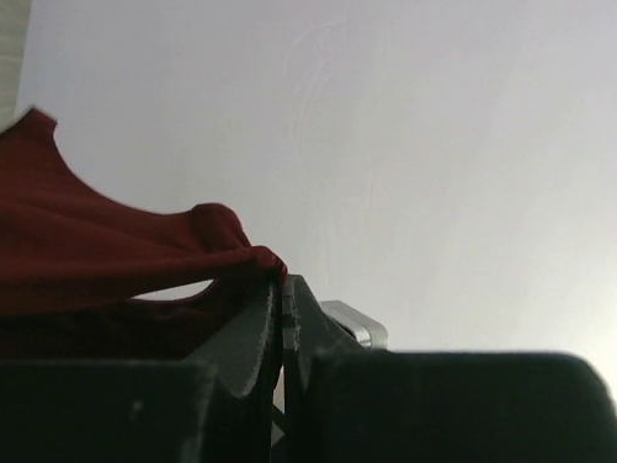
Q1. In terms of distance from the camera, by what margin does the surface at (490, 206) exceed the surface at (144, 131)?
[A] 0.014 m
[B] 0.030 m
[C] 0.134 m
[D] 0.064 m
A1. C

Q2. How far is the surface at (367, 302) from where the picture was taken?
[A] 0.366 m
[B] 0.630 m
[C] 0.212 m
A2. B

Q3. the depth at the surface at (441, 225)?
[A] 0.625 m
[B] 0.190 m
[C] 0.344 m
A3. A

